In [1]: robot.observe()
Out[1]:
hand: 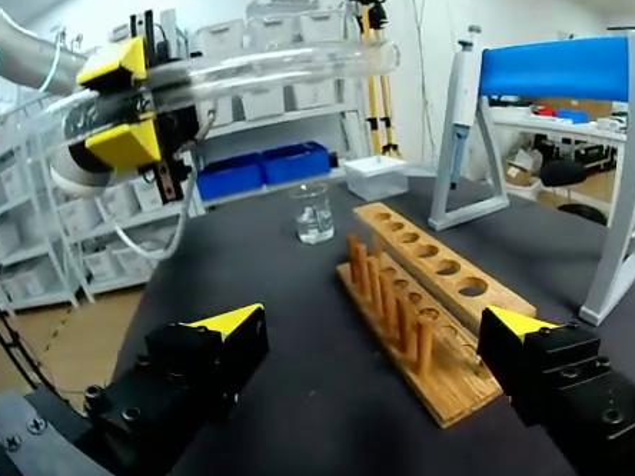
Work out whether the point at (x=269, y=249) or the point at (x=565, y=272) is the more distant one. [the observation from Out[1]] point at (x=269, y=249)
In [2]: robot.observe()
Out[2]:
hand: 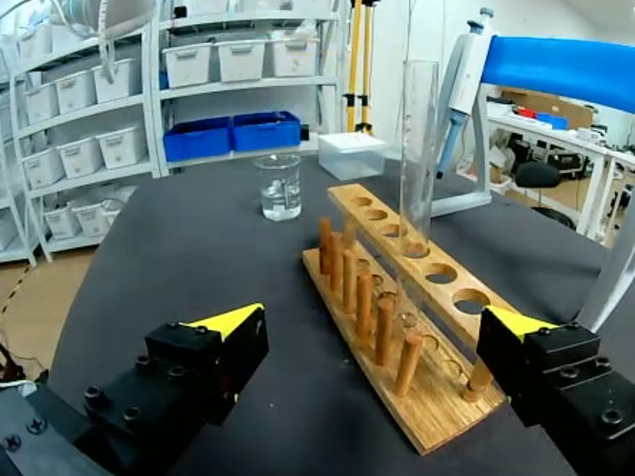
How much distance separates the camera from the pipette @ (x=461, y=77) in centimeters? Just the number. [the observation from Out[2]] 28.3
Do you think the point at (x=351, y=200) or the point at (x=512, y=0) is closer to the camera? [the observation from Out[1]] point at (x=351, y=200)
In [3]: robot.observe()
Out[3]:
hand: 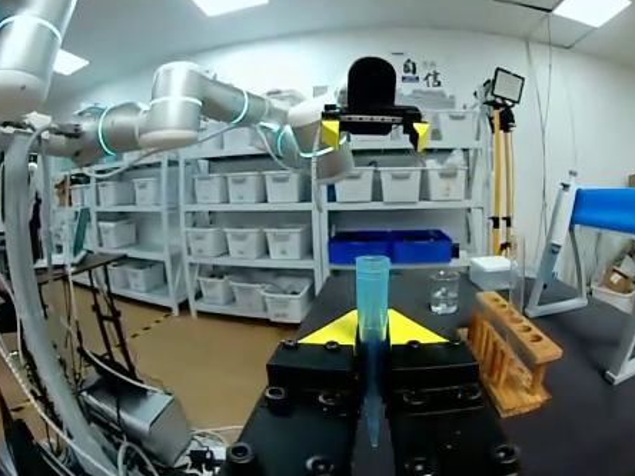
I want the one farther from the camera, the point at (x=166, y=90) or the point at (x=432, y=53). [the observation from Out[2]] point at (x=432, y=53)
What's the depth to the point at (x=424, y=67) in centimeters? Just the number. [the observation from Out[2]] 13.6
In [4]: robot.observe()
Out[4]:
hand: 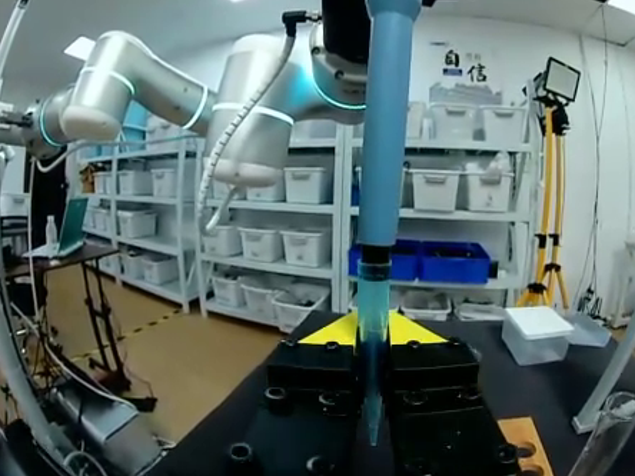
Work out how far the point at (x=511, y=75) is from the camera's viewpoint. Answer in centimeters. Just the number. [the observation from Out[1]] 26.4
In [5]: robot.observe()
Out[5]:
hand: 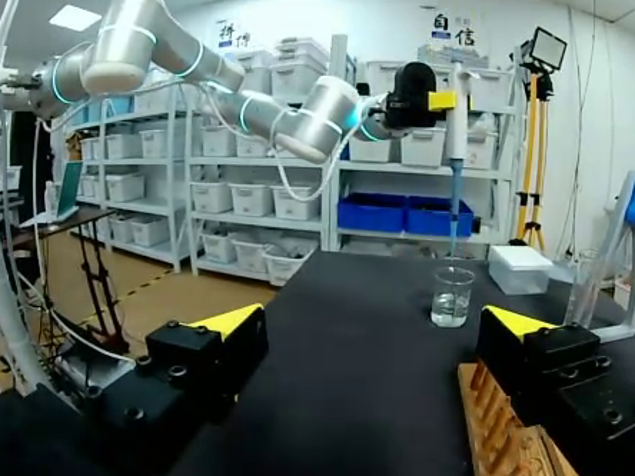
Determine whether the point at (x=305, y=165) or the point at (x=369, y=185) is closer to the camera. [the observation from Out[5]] point at (x=305, y=165)
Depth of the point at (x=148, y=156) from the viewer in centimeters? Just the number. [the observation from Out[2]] 174.5
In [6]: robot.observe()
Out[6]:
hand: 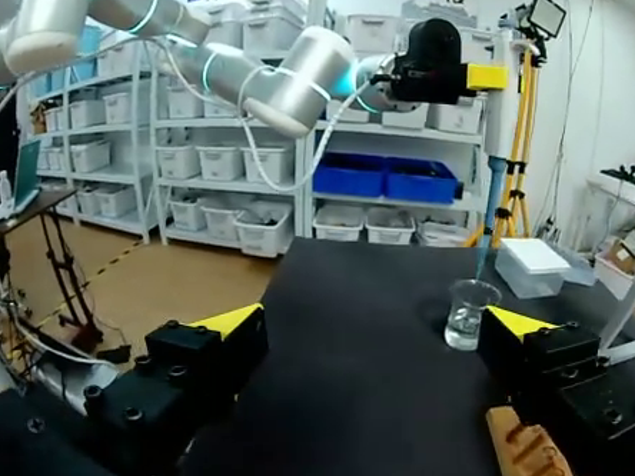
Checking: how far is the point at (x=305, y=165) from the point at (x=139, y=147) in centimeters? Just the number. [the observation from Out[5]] 198.9
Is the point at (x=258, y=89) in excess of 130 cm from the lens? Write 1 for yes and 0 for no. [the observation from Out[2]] 1
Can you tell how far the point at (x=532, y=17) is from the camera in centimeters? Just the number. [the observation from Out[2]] 226.7
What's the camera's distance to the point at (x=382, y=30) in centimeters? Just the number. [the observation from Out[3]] 230.6
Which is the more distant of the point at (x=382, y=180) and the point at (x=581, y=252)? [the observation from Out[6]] point at (x=581, y=252)
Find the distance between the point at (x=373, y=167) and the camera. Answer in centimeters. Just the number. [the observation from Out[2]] 58.5
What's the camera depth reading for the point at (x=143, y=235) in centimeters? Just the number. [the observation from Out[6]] 222.2
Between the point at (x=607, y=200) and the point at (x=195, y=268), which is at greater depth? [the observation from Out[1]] point at (x=607, y=200)
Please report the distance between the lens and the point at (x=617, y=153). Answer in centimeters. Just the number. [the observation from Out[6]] 168.2
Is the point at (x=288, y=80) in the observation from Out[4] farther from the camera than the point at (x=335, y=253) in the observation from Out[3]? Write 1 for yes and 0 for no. 0
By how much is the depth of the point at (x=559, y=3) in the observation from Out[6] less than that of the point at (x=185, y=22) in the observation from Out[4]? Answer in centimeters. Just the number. 89.9
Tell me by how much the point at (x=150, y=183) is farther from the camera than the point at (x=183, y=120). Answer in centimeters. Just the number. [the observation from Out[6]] 49.0
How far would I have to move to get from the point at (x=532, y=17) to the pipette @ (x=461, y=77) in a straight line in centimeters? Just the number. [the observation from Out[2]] 403.6
